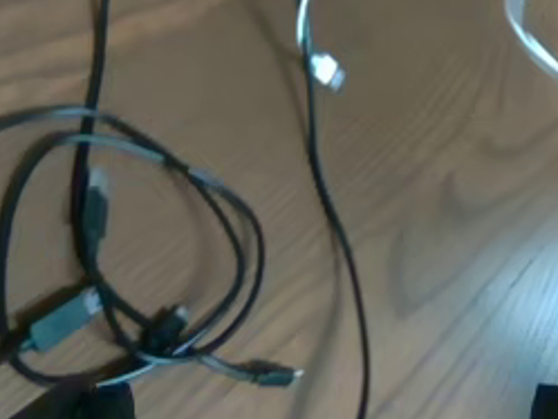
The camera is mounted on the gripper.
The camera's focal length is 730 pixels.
the spot at <487, 52> camera depth:
23.9 inches
the spot at <465, 205> distance from lens:
20.4 inches
range to the spot at <202, 247>:
15.2 inches
the spot at <225, 317> observed depth:
15.0 inches
range the spot at <465, 205> to the spot at <115, 160>:
10.2 inches
more remote of the spot at <433, 193> and the spot at <285, 256>:
the spot at <433, 193>
camera depth of the spot at <115, 160>:
14.8 inches
